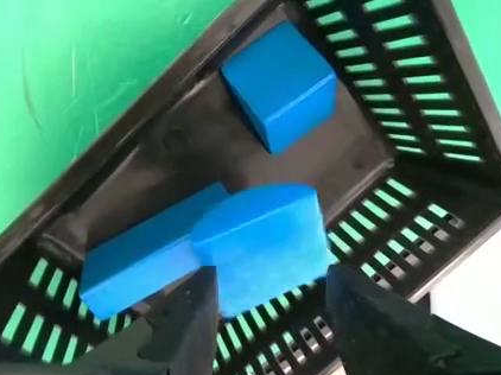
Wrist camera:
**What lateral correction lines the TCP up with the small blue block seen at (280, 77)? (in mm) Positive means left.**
-5

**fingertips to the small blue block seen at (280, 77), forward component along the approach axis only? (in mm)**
40

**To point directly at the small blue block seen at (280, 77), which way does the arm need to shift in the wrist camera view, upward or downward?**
up

